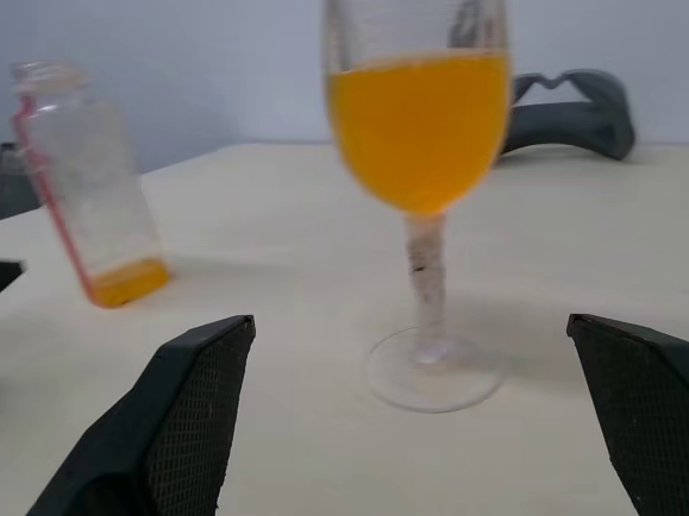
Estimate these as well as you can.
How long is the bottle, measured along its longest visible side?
roughly 16.3 cm
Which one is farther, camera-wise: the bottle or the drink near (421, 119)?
the bottle
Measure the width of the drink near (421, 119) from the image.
roughly 6.3 cm
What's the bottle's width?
roughly 6.4 cm
